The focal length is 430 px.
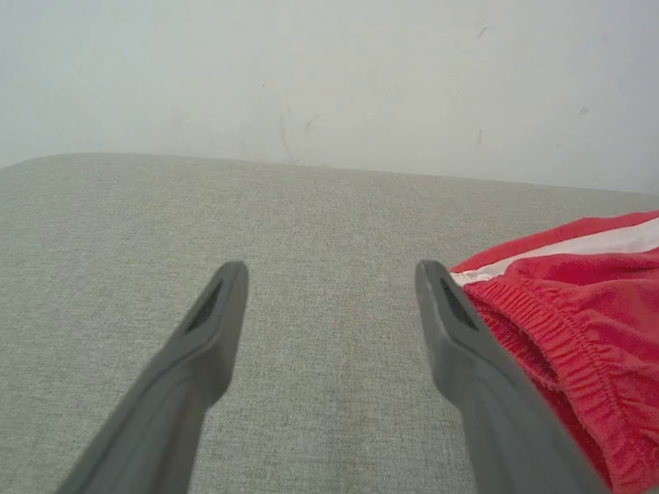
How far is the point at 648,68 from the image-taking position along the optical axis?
505mm

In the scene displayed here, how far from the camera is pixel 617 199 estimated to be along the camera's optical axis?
0.41m

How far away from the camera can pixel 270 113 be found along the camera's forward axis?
59.0cm

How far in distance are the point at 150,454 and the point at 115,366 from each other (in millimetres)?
182

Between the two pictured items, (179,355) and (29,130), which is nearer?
(179,355)

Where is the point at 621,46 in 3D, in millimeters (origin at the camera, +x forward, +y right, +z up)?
(494, 358, 247)

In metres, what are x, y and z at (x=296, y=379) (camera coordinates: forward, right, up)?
(0.212, -0.017, -0.065)

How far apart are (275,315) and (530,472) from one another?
198 millimetres

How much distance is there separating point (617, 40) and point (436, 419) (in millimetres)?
538

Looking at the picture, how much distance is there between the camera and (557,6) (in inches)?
18.81

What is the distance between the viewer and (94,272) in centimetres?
28.0

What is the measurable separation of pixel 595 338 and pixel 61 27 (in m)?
0.68

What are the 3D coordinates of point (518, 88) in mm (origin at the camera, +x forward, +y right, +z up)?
(537, 244, 206)

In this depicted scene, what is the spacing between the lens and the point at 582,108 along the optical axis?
54.3cm

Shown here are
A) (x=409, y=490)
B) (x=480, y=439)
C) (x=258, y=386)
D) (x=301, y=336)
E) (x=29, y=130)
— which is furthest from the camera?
(x=29, y=130)

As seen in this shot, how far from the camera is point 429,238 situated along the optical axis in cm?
31.7

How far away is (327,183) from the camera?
0.41 metres

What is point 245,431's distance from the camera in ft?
0.63

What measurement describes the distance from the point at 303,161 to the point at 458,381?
0.57 meters

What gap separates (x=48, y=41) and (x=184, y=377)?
66.9 centimetres

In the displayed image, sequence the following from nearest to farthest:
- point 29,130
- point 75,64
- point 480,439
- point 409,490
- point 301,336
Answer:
point 480,439 < point 409,490 < point 301,336 < point 75,64 < point 29,130

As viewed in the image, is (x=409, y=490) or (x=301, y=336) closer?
(x=409, y=490)
